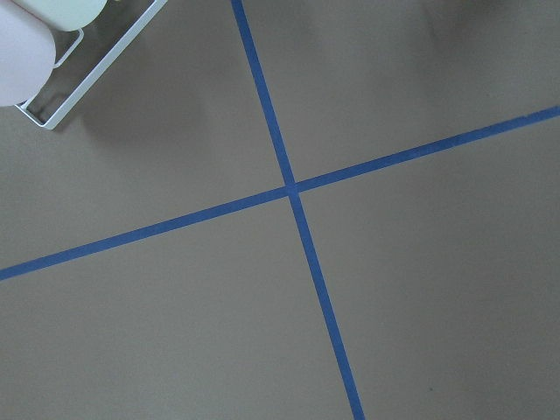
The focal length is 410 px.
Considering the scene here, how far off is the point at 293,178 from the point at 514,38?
249 mm

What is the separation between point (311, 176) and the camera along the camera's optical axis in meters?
0.39

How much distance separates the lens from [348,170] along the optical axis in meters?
0.38

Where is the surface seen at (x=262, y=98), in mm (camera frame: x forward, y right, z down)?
(385, -17, -108)

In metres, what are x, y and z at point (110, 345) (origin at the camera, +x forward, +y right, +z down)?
(0.384, -0.160, 0.125)

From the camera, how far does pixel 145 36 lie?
0.39 metres

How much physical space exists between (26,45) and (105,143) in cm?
11.6

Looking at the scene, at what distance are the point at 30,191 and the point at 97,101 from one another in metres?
0.11

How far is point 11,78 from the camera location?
288 millimetres

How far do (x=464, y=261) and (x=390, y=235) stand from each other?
0.07 m

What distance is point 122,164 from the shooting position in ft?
1.26

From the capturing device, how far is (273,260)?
0.38 metres

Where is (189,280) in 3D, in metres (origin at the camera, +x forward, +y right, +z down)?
(0.384, -0.086, 0.064)

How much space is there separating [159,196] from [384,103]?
0.755ft

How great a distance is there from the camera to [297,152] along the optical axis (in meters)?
0.39

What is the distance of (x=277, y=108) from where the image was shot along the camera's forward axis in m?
0.39

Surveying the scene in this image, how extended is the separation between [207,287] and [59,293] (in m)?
0.14

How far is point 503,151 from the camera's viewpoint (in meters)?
0.38
